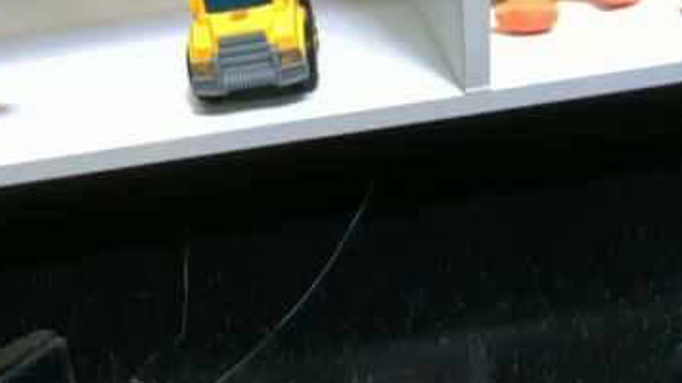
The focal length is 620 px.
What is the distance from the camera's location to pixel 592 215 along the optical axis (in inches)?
14.27

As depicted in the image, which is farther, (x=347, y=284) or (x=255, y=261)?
(x=255, y=261)

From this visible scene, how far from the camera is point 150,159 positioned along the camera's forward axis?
0.991 feet

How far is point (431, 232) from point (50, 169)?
0.209 meters

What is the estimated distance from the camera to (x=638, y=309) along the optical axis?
0.299 meters

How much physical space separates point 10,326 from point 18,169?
0.099 m

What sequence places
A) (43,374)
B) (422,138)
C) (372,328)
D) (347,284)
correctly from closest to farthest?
1. (43,374)
2. (372,328)
3. (347,284)
4. (422,138)

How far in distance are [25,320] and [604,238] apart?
32.5cm

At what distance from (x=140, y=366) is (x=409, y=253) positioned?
15.5 cm

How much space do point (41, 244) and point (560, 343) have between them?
321 mm

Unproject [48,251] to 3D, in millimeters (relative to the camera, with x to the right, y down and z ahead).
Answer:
(-188, 39, 395)

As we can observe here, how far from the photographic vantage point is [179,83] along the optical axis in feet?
1.148

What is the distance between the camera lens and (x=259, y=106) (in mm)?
313

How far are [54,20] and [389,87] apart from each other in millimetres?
290

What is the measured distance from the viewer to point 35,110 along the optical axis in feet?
1.124

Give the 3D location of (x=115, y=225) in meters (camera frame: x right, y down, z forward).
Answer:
(-0.151, 0.022, 0.412)

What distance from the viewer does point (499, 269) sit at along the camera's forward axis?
13.15 inches

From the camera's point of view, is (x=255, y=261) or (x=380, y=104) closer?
(x=380, y=104)

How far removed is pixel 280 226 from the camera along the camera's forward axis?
15.31 inches

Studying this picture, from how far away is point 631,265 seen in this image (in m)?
0.325

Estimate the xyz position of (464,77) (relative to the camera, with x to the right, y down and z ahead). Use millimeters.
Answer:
(59, -54, 297)

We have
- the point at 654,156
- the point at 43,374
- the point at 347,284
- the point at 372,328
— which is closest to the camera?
the point at 43,374
